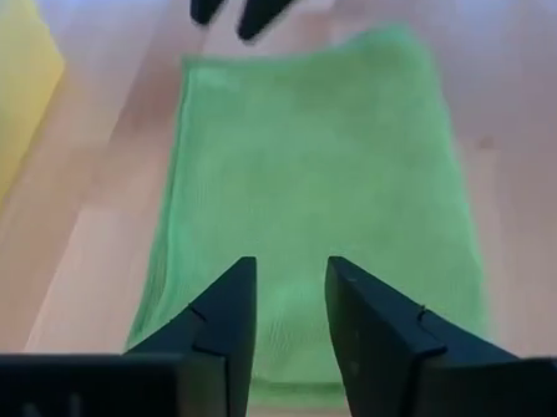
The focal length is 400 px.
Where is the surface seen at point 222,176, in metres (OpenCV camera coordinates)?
(-0.035, -0.020, 0.245)

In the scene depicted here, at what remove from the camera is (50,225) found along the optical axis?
246 mm

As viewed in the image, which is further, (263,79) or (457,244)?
(263,79)

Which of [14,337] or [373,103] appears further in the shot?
[373,103]

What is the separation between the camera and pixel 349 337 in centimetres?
8.7

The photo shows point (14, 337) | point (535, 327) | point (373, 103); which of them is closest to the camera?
point (535, 327)

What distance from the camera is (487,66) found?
0.26 metres

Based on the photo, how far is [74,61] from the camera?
32.9 centimetres

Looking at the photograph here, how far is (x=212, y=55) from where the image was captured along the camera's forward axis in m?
0.30

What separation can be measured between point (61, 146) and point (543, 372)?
1.012 feet

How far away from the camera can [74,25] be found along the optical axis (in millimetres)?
357

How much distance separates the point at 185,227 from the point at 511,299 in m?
0.17

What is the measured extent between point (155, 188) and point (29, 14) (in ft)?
0.57

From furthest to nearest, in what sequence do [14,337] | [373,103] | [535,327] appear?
[373,103] → [14,337] → [535,327]

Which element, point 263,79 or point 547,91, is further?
point 263,79

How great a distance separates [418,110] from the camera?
24.7 cm

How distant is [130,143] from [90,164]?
3.1cm

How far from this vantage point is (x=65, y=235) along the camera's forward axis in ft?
0.79

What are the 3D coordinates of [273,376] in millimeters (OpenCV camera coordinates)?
(-3, 77, 183)

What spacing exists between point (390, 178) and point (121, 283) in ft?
0.53

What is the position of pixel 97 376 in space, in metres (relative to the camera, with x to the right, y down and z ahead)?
(-0.015, 0.014, 0.033)

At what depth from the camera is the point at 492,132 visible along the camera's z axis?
23.2 centimetres
